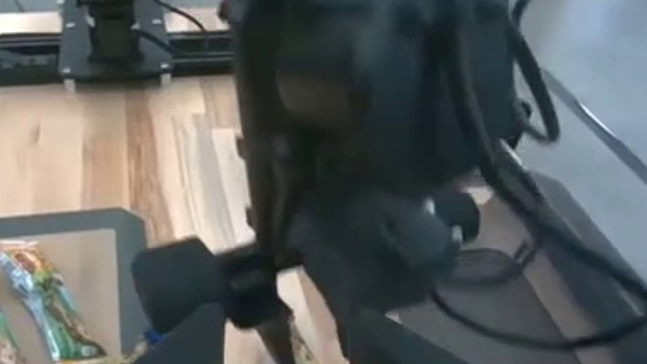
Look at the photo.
I want to know how far point (178, 147) is from the camera. Answer in centimeters. Just the number.
=> 55.4
Depth check: is point (644, 105) in front of point (483, 69) from the camera's point of view? (Y/N)
=> N
Give me the direct distance from point (291, 149) to point (439, 122). Answer in centimeters. Just the number.
=> 7.0
Depth of point (591, 187) from the viewer? Answer in centimeters. Just the number.
=> 206.9
How much distance separates the camera from point (291, 149)? Answer in centimeters. Just the number.
=> 24.2
